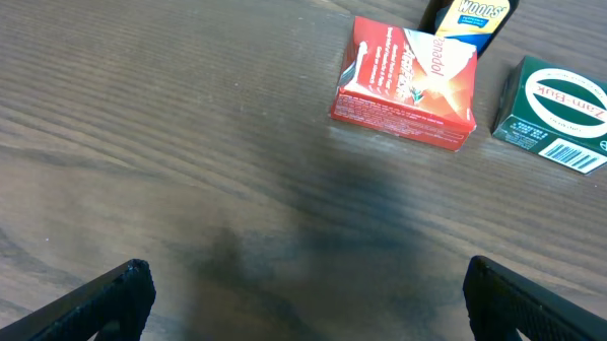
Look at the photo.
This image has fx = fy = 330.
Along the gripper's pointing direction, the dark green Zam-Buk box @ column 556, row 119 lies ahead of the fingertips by 12.5 cm.
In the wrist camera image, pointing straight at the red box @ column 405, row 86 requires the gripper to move up.
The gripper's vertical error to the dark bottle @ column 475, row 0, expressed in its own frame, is 7.1 cm up.
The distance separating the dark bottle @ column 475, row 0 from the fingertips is 20.1 cm.
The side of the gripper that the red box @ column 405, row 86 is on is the right.
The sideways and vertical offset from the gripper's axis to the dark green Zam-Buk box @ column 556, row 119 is 16.1 cm to the right and 0.4 cm up.
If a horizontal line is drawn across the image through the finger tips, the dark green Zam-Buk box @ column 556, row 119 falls above it.
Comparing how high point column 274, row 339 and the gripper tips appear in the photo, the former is lower.
